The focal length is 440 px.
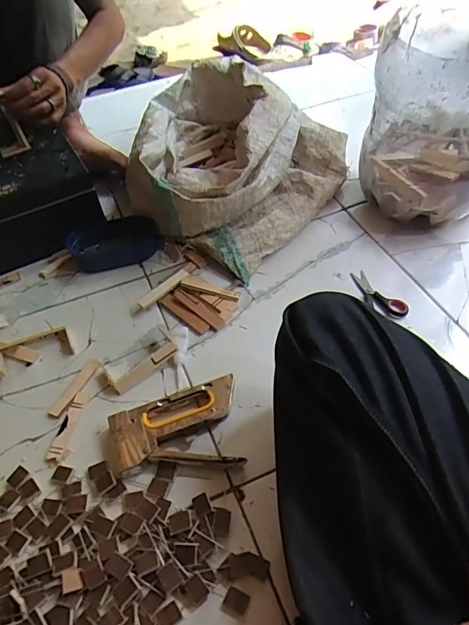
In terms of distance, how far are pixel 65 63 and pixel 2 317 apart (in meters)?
0.501

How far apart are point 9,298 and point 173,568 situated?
1.647 feet

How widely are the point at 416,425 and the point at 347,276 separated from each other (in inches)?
15.18

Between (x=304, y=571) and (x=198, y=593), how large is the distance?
129 millimetres

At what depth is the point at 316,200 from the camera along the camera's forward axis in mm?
811

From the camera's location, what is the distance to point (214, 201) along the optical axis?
0.692 metres

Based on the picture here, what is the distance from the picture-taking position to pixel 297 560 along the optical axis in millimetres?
401

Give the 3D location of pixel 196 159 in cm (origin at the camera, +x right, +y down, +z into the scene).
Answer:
(-8.2, -32.9, 94.9)

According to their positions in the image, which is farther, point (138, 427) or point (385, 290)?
point (385, 290)

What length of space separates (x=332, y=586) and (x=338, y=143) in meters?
0.768

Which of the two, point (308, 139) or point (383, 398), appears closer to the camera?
point (383, 398)

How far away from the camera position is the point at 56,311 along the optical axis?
72.1cm

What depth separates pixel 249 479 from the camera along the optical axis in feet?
1.758

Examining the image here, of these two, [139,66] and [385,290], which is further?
[139,66]

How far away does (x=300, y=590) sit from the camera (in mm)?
383

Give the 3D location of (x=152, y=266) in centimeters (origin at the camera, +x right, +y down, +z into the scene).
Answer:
(-14.6, -8.1, 78.2)

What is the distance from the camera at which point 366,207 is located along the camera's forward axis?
2.729 ft

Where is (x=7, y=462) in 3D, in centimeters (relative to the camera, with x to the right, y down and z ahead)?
(-28.8, 19.1, 56.0)

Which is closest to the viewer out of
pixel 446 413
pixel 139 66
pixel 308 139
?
pixel 446 413

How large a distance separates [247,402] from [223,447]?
0.229ft

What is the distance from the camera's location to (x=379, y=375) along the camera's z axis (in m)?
0.407

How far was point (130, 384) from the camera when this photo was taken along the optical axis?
0.625 m

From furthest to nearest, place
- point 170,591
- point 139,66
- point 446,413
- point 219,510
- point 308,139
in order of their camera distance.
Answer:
point 139,66 > point 308,139 > point 219,510 > point 170,591 > point 446,413
